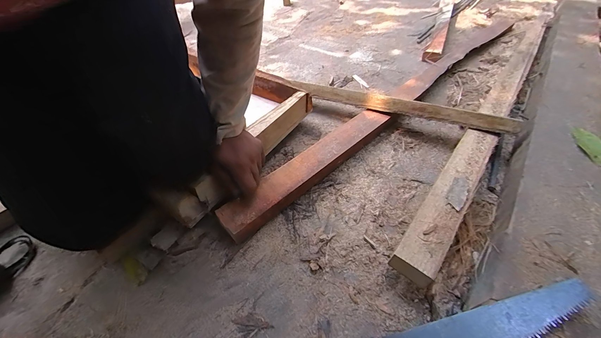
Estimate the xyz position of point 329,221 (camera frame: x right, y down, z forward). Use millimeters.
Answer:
(54, 99, 488)

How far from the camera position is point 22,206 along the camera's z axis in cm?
36.1

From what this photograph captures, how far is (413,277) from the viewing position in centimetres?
36.2

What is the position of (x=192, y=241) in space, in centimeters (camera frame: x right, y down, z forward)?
(-18.6, 12.4, 45.1)

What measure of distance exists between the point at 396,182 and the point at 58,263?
0.628 m

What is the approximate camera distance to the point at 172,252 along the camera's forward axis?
1.435 feet

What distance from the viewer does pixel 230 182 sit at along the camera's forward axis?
43.1 centimetres

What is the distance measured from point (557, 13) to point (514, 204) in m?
1.247

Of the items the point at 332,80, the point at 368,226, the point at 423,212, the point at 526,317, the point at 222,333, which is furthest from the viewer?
the point at 332,80

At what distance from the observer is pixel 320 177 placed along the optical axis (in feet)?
1.785

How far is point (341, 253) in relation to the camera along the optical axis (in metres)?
0.439

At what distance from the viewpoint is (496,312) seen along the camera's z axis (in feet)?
0.966

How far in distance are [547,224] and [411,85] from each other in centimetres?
49.8

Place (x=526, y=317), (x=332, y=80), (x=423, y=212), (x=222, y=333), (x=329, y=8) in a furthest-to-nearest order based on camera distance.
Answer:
(x=329, y=8) → (x=332, y=80) → (x=423, y=212) → (x=222, y=333) → (x=526, y=317)

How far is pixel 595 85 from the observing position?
65.0cm

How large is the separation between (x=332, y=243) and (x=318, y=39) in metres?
0.921

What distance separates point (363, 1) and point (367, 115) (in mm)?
1024

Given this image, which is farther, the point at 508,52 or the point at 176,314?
the point at 508,52

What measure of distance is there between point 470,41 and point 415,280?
3.419 feet

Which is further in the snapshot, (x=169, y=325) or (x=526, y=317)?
(x=169, y=325)

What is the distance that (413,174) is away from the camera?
1.854 feet

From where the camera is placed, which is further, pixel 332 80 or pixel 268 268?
pixel 332 80

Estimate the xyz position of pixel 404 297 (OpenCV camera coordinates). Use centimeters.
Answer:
(15.5, 19.2, 39.1)
